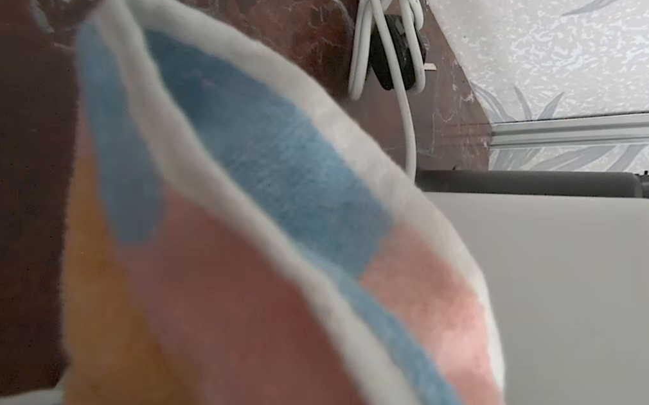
closer: point 28,183 or point 417,88 = Point 28,183.
less depth (point 595,137 vs point 482,33) = Point 482,33.
point 443,43 depth value = 460mm.
sensor-to-point 428,397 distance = 61mm.
distance camera to point 18,289 = 165mm.
line length point 18,289 to point 443,43 = 419mm.
